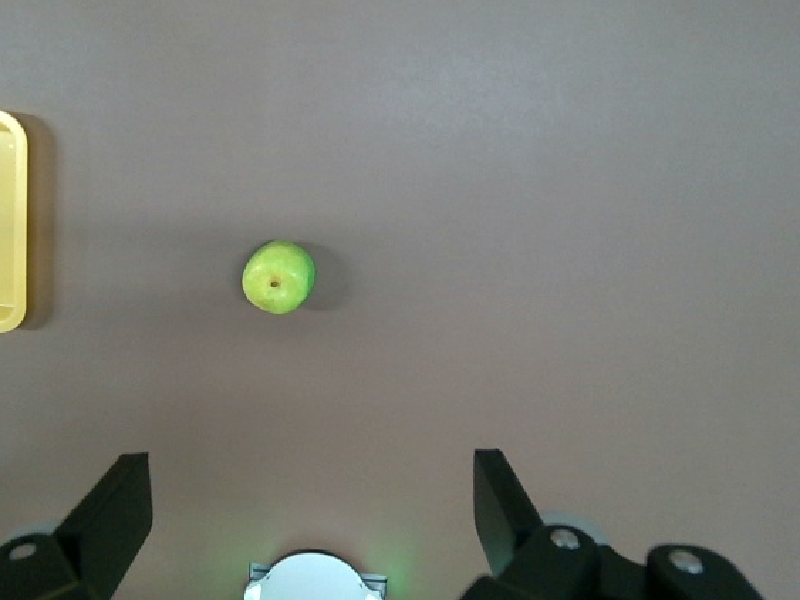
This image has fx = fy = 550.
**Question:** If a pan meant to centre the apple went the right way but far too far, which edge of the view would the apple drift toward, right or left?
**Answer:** right

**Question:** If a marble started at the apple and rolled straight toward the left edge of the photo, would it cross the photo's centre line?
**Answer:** no

